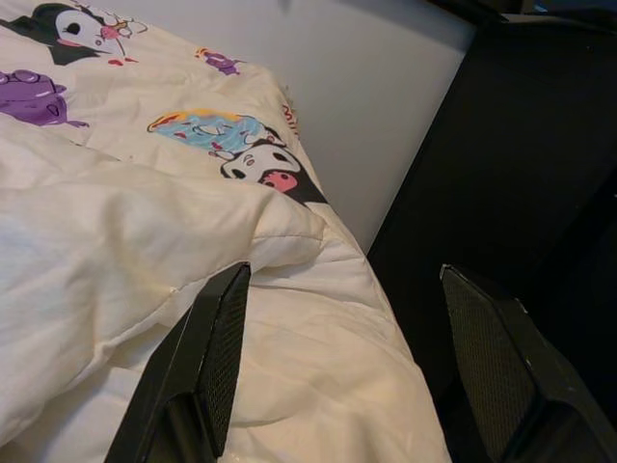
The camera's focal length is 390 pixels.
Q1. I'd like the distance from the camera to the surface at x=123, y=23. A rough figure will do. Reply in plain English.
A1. The camera is 26 inches from the surface at x=123, y=23.

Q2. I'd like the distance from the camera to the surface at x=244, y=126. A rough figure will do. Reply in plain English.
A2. The camera is 20 inches from the surface at x=244, y=126.

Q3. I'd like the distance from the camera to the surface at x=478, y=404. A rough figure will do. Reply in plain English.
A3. The camera is 3 inches from the surface at x=478, y=404.

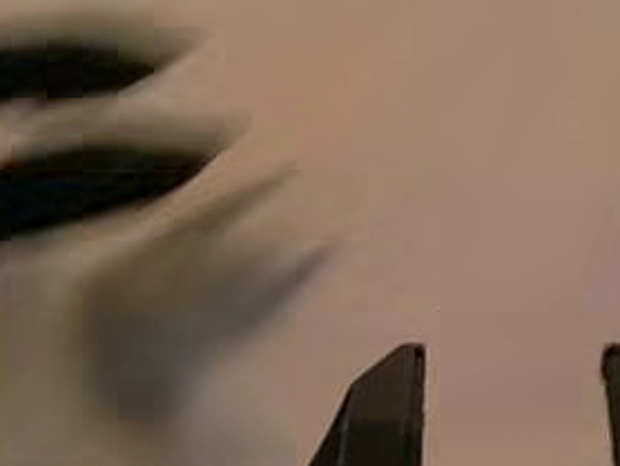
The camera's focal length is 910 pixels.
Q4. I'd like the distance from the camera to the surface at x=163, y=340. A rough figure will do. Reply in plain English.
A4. The camera is 12 inches from the surface at x=163, y=340.

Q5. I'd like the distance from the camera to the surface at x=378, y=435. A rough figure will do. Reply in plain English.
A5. The camera is 3 inches from the surface at x=378, y=435.

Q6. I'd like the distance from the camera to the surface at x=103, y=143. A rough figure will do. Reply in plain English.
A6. The camera is 10 inches from the surface at x=103, y=143.

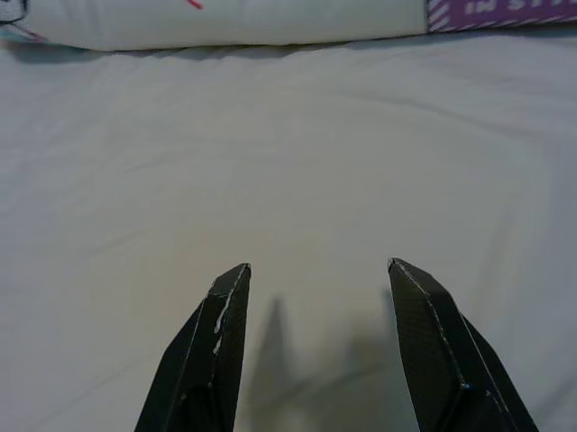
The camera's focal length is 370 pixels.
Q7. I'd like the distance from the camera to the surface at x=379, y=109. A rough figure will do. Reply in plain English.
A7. The camera is 8 inches from the surface at x=379, y=109.

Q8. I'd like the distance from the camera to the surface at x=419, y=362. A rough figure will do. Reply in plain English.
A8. The camera is 3 inches from the surface at x=419, y=362.

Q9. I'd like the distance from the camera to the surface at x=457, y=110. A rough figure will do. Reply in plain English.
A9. The camera is 8 inches from the surface at x=457, y=110.

